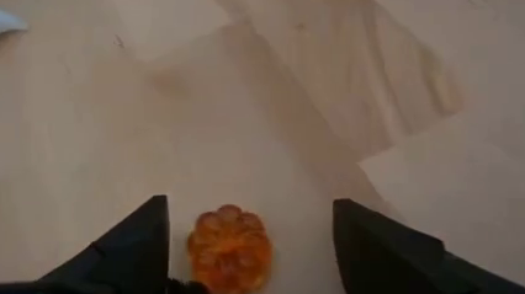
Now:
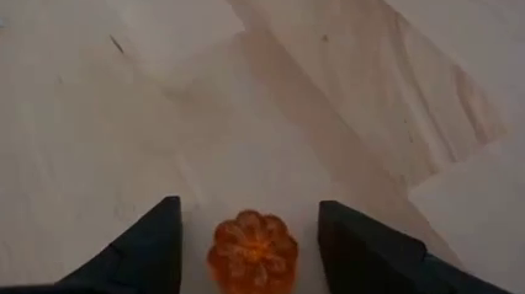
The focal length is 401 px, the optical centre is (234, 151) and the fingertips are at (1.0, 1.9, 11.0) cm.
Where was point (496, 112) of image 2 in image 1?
[459, 89]
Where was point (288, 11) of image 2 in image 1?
[269, 4]
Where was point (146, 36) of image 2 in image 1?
[143, 33]
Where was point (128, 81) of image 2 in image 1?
[125, 73]
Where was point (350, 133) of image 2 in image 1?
[316, 114]
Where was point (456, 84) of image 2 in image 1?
[421, 61]
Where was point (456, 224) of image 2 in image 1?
[410, 195]
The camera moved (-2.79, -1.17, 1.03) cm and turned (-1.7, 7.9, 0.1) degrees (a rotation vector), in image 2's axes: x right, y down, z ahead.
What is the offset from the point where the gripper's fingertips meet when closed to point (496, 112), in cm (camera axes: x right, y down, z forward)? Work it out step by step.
Match in image 1: (459, 89)
Lens distortion: small
With the camera's turn undone = (459, 89) rotated by (1.7, -7.9, -0.1) degrees = (392, 81)
Shift in x = 392 - 496 = -104 px
Pixels from centre = 392 - 234 = 158 px
Depth = (focal length * move right - pixels from centre * move ahead) / shift = (401 * (-2.79) - 158 * 1.03) / (-104) = (-1118.79 - 162.74) / (-104) = -1281.53 / (-104) = 12.3 cm
Right of the camera = (x - centre x) * depth / focal length = (496 - 234) * 12.3 / 401 = 8.0 cm
Down from the camera = (y - centre y) * depth / focal length = (112 - 151) * 12.3 / 401 = -1.2 cm
Offset = (right, down, depth) - fingertips = (8.0, -1.2, 12.3) - (1.0, 1.9, 11.0) = (7.0, -3.1, 1.3) cm
If I closed now, would that point be between the fingertips? no
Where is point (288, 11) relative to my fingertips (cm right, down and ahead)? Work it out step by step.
Match in image 1: (269, 4)
Lens distortion: small
With the camera's turn undone = (269, 4) rotated by (1.7, -7.9, -0.1) degrees = (213, -9)
Shift in x = 213 - 288 = -75 px
Pixels from centre = 213 - 234 = -21 px
Depth = (focal length * move right - pixels from centre * move ahead) / shift = (401 * (-2.79) - (-21) * 1.03) / (-75) = (-1118.79 - (-21.63)) / (-75) = -1097.16 / (-75) = 14.6 cm
Right of the camera = (x - centre x) * depth / focal length = (288 - 234) * 14.6 / 401 = 2.0 cm
Down from the camera = (y - centre y) * depth / focal length = (11 - 151) * 14.6 / 401 = -5.1 cm
Offset = (right, down, depth) - fingertips = (2.0, -5.1, 14.6) - (1.0, 1.9, 11.0) = (1.0, -7.0, 3.6) cm
If I closed now, would that point be between the fingertips? no
